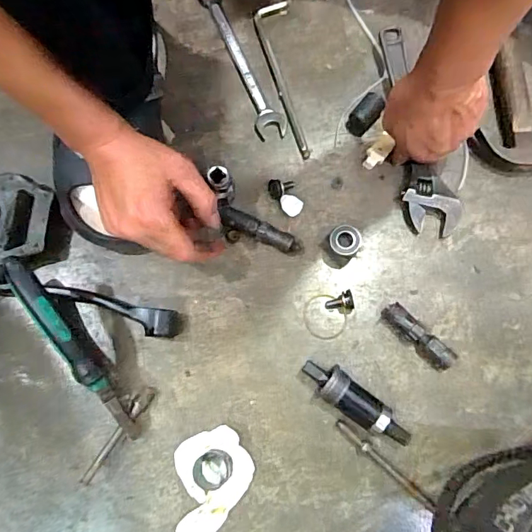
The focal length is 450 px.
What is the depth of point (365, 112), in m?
0.50
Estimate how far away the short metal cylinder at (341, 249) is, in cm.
46.4
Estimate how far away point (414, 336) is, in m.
0.44
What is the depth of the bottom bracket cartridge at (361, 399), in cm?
43.4
